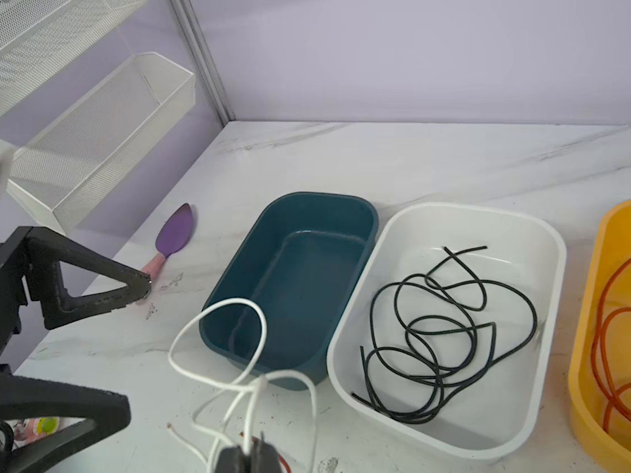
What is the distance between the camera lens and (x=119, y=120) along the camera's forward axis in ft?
2.13

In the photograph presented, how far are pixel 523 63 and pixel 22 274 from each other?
64.8cm

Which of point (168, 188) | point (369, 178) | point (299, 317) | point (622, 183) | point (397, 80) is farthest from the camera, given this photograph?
point (168, 188)

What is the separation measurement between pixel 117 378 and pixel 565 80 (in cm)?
71.7

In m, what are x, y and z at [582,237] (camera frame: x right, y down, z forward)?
(0.282, 0.002, 0.477)

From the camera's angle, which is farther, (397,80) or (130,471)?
(397,80)

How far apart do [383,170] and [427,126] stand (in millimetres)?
112

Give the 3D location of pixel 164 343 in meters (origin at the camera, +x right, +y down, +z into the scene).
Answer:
(-0.213, 0.141, 0.502)

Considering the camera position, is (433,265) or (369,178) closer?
(433,265)

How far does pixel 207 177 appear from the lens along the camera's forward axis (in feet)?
2.48

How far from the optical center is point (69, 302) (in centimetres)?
23.3

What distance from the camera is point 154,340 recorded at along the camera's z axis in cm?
51.0

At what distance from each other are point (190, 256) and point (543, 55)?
22.29 inches

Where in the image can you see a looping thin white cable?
(256, 384)

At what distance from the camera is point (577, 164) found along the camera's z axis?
54.8cm

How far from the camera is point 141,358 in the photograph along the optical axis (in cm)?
49.5

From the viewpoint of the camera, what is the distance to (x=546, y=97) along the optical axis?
2.011 feet

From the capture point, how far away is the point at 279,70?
30.44 inches
